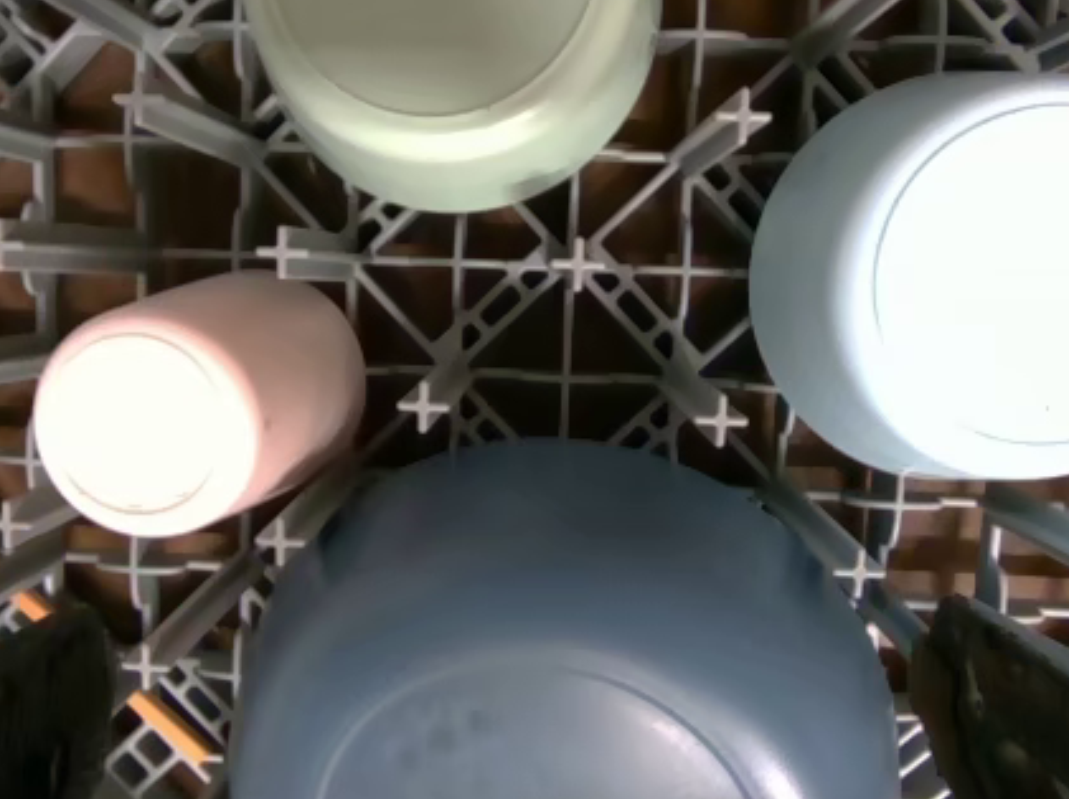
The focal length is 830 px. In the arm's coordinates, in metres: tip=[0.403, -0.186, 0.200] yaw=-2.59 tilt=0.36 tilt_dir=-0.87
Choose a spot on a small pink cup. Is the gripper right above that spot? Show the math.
Small pink cup: pixel (199, 396)
Going straight down, the gripper lands at: (529, 462)
Offset right in the picture ≈ -0.078 m
Offset up in the picture ≈ 0.021 m
Picture right, in the arm's axes = (cos(yaw), sin(yaw)) = (cos(-2.59), sin(-2.59)) = (-0.852, -0.524)
Picture up, in the arm's axes = (-sin(yaw), cos(yaw)) = (0.524, -0.852)
Move = offset right * picture right + offset up * picture up = -0.078 * (-0.852, -0.524) + 0.021 * (0.524, -0.852) = (0.077, 0.023) m
Goal = tip + move = (0.403, -0.186) + (0.077, 0.023) = (0.480, -0.163) m
Distance to move = sqrt(0.077^2 + 0.023^2) = 0.080 m
Lined up (within 0.02 m)? 0.080 >= 0.02, so no
